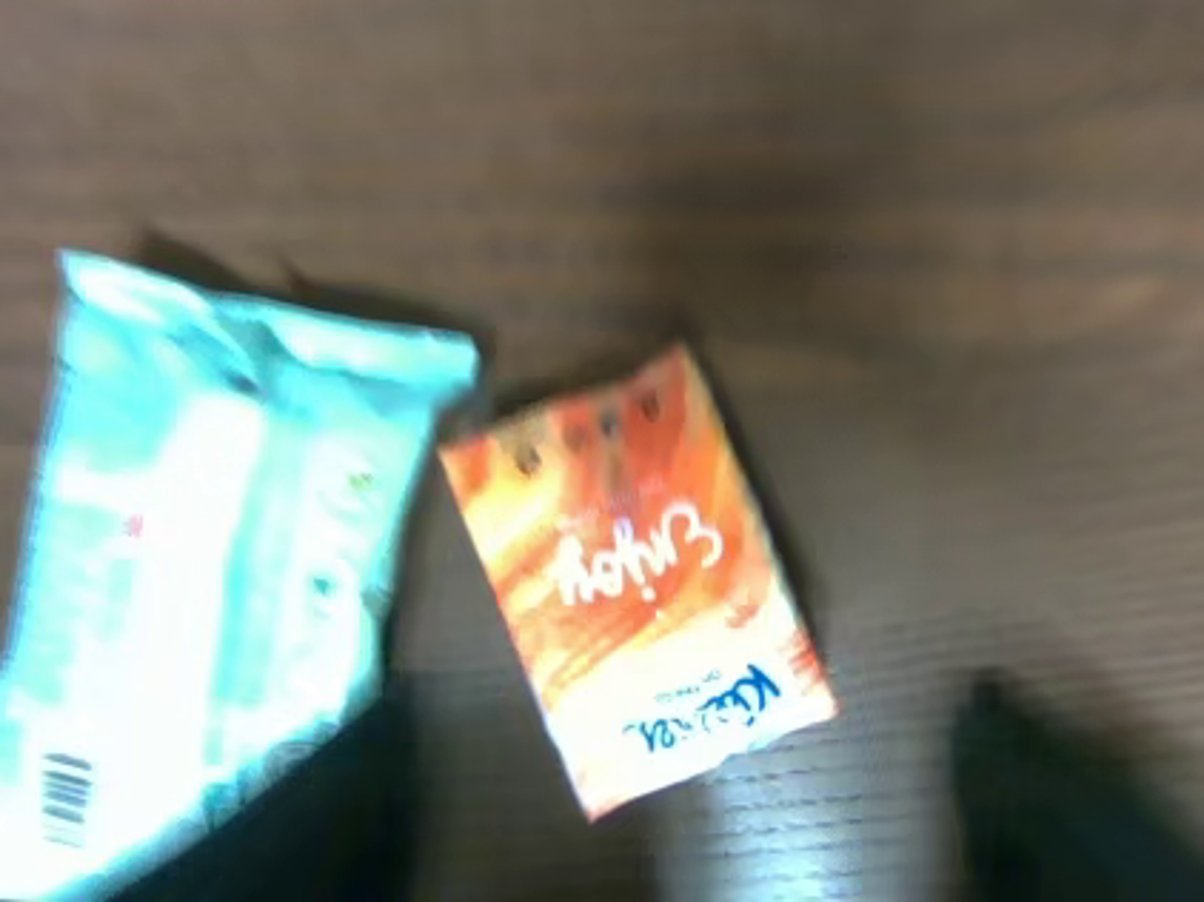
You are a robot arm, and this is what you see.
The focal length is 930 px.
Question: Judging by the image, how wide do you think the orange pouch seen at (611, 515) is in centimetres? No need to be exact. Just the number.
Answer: 5

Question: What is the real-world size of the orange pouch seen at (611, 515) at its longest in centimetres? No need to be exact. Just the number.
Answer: 7

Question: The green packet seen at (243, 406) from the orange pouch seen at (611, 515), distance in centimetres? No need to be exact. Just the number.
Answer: 8

